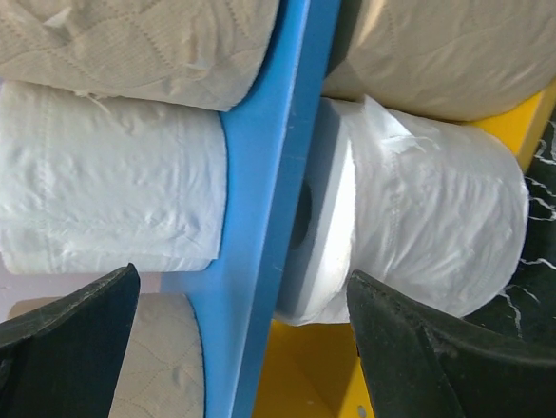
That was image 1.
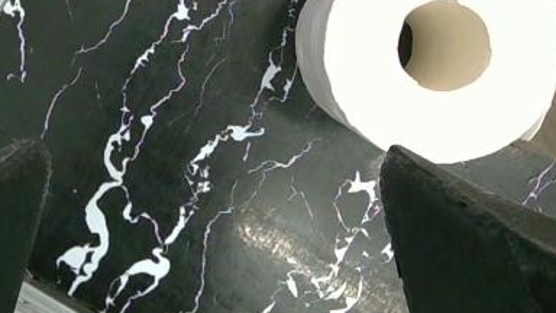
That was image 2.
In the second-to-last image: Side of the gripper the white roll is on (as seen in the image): left
